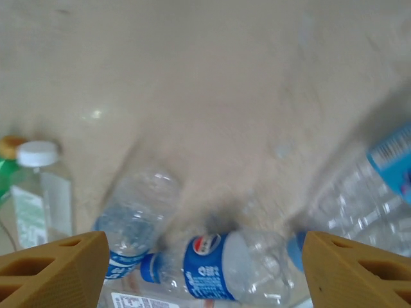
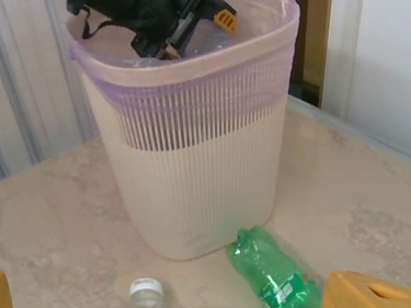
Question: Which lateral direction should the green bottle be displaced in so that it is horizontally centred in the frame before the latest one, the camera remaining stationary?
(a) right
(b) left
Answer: (a) right

